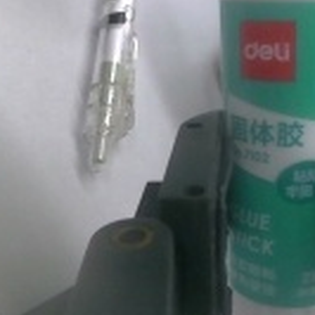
What's the depth to the surface at <27, 114>? Tell me briefly.
About 16.1 cm from the camera.

how far is the surface at <235, 197> from the surface at <122, 145> in real life
Tell me briefly.
Somewhere around 8.8 cm.

Does the surface at <58, 105> or the surface at <143, 76> sit farther from the camera? Tell me briefly.
I think the surface at <143, 76>.

Could you estimate how much farther the surface at <122, 145> is from the camera than the surface at <235, 197>? Tell me briefly.
The surface at <122, 145> is 8.3 cm farther back.

How far into the scene is the surface at <110, 36>, counting from the camera? Tell me briefly.
Around 18.2 cm.

Camera-to-surface at <81, 150> range? Tell me briefly.
Its depth is about 16.7 cm.

